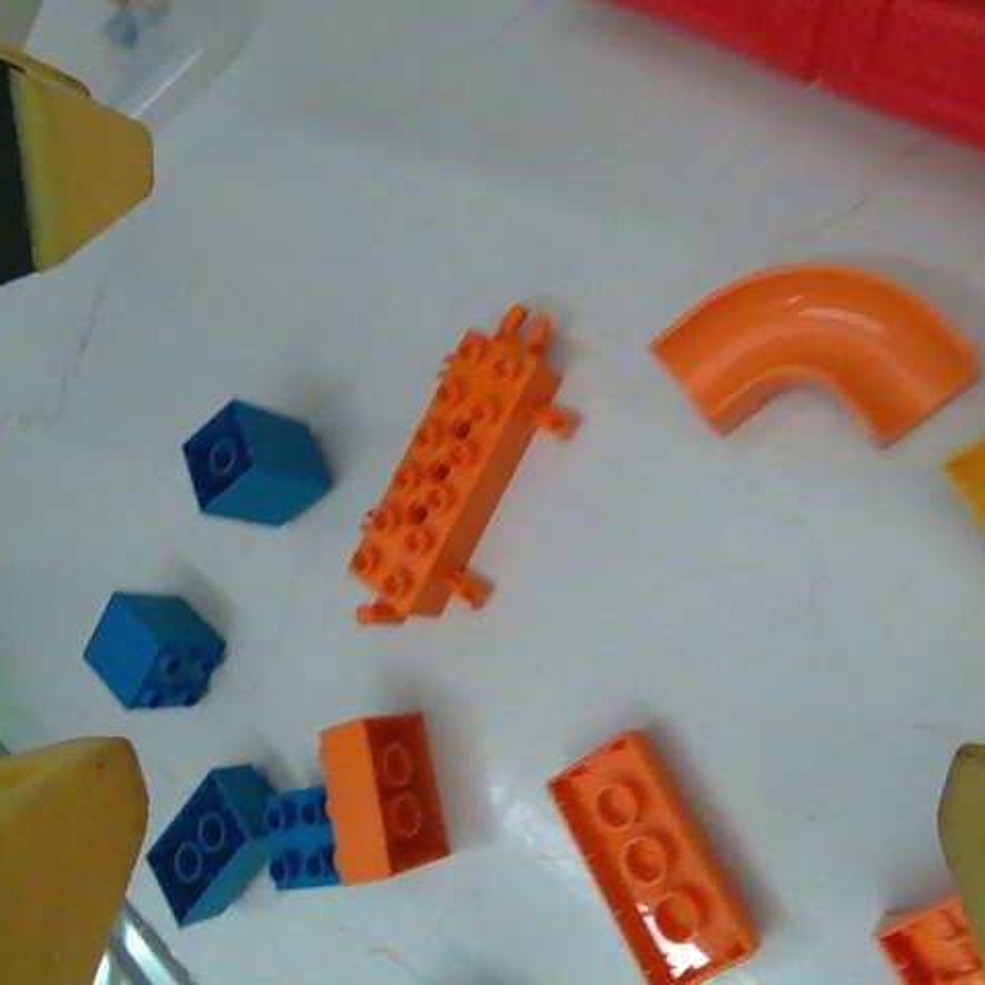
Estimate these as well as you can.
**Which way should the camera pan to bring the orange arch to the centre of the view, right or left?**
right

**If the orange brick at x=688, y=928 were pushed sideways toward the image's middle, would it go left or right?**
left

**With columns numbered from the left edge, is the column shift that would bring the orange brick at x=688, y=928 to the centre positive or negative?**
negative

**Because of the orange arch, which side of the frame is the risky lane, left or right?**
right

